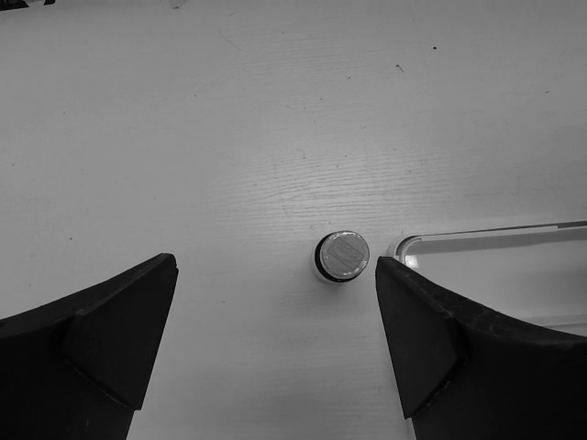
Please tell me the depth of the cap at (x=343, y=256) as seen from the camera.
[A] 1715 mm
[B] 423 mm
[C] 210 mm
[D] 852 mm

C

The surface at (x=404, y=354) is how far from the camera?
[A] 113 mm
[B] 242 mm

A

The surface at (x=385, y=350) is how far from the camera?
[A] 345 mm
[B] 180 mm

A

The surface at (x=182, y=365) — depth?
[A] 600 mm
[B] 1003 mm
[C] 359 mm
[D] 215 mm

C

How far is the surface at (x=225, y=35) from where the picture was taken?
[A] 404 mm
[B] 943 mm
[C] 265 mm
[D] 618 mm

A

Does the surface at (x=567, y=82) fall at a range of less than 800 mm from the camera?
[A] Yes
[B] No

A

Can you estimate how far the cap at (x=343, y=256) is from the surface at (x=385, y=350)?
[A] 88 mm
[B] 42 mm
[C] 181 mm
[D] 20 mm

C

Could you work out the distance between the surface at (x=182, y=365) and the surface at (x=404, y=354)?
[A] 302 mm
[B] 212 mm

A

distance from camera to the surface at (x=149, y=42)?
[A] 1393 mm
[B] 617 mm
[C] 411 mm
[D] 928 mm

C

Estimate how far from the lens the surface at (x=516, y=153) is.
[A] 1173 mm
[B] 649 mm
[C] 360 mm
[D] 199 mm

C

